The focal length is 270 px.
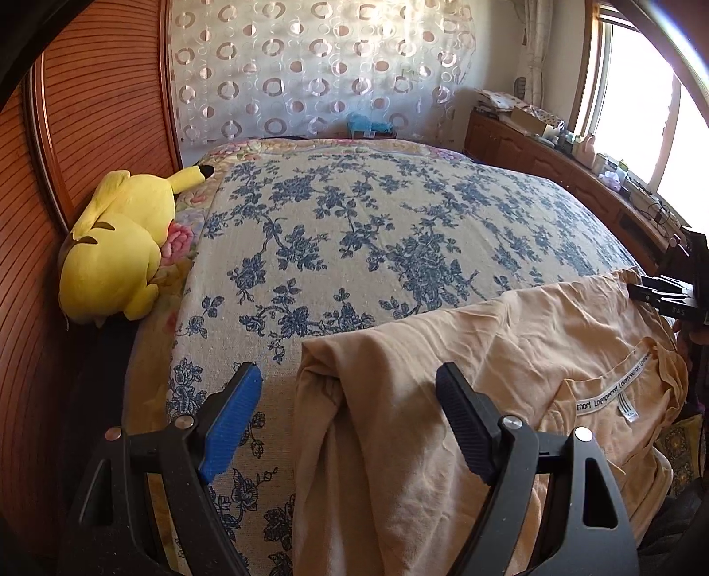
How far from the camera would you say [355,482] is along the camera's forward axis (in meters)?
0.10

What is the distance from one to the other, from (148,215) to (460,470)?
2.146 feet

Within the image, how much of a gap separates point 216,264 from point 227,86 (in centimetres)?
199.1

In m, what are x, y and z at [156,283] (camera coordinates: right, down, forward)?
(-0.397, -0.031, 0.469)

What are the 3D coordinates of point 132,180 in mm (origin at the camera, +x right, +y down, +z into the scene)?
(-486, -265, 433)

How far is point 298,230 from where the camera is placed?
231mm

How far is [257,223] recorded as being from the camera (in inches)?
9.33

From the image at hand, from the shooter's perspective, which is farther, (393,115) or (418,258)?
(393,115)

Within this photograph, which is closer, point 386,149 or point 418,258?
point 418,258

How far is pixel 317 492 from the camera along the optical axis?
0.10m

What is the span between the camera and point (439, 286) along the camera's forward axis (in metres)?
0.20

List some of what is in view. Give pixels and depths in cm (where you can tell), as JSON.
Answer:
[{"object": "sheer curtain", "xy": [319, 66], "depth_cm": 139.0}, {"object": "yellow plush toy", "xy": [115, 247], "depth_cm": 36.6}, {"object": "ribbed wooden panel", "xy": [102, 97]}, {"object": "bedspread", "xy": [354, 231], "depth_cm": 23.2}, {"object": "white printed neck band", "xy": [621, 385]}, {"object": "beige shirt", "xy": [465, 354], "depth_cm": 13.0}]

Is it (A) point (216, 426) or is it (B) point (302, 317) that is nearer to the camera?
(A) point (216, 426)

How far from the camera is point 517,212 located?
29.4cm

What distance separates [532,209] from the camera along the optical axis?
0.31 m

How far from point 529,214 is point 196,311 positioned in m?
0.39

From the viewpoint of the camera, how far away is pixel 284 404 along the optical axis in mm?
133

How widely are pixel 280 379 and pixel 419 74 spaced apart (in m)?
2.25
